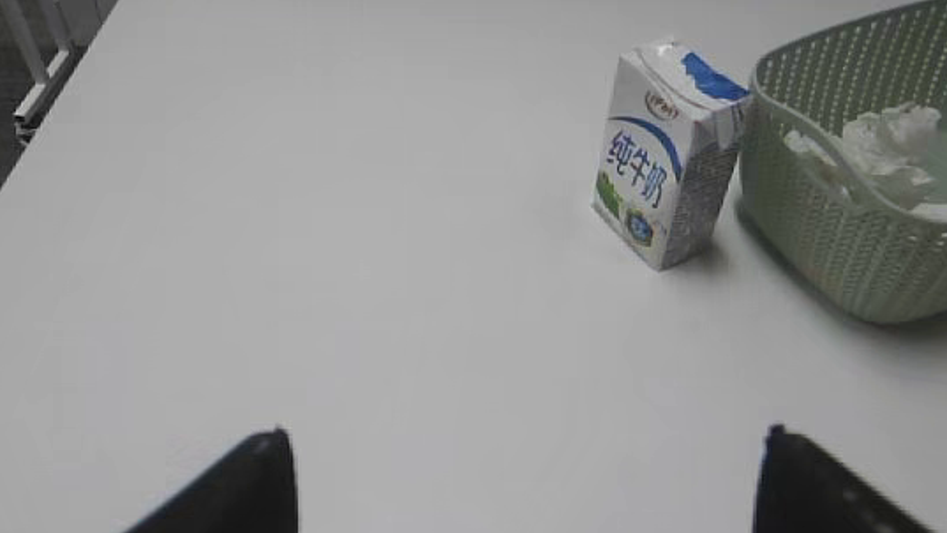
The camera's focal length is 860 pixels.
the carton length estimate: 11 centimetres
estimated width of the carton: 7 centimetres
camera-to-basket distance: 46 centimetres
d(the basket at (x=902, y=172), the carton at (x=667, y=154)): 14 centimetres
